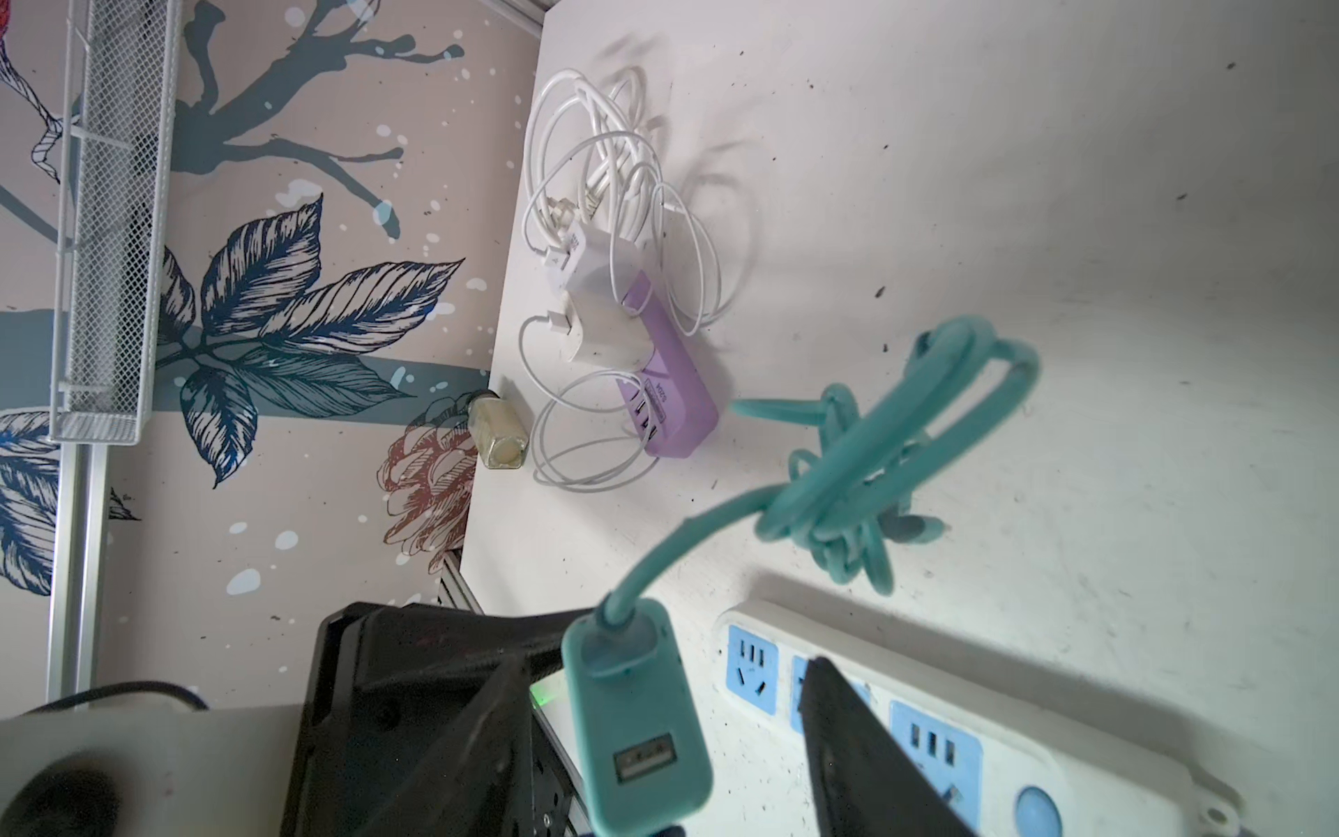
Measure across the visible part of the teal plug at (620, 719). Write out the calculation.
Real size ≈ 2.5 cm
Edge pixels: (575, 727), (694, 708)
Size in pixels = √((694 - 575)² + (727 - 708)²) = 121 px
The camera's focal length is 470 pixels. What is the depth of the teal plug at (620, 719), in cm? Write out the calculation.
Depth = focal length · real size / size in pixels = 470 · 2.5 / 121 = 9.7 cm
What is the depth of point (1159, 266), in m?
0.168
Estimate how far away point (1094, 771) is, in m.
0.153
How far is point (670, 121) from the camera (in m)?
0.384
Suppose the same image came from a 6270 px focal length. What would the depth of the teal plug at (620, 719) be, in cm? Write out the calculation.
Depth = focal length · real size / size in pixels = 6270 · 2.5 / 121 = 129.5 cm
